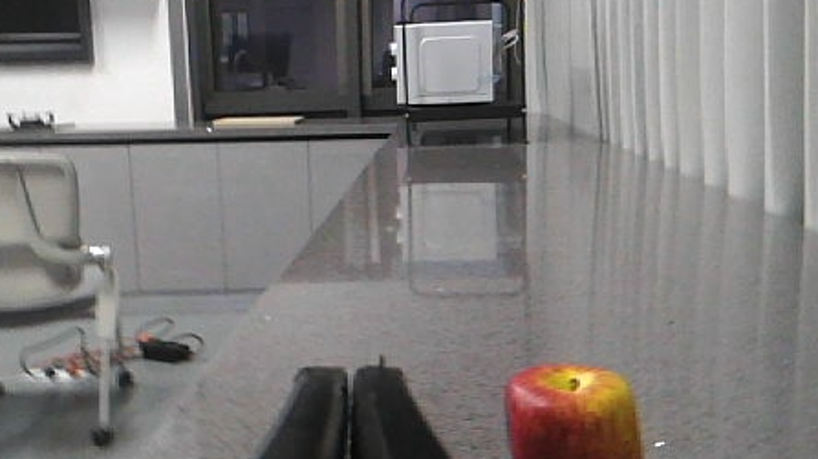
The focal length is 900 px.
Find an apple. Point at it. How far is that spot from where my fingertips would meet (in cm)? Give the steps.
Where the fingertips would meet: pixel (352, 433), depth ≈ 12.0 cm
Apple: pixel (573, 439), depth ≈ 41.9 cm
Forward = object depth - fingertip depth = 41.9 - 12.0 = 29.9 cm
Right of the fingertips ≈ 10.3 cm
Down from the fingertips ≈ 7.7 cm
Distance = √(forward² + right² + down²) = √(29.9² + 10.3² + 7.7²) = 32.5 cm
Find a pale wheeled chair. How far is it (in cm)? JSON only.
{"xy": [6, 244], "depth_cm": 259.6}
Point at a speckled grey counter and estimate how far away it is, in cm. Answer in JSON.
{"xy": [793, 401], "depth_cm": 57.8}
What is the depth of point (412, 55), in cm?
272.5
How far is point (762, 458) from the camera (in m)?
0.50
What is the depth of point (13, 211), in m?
2.56
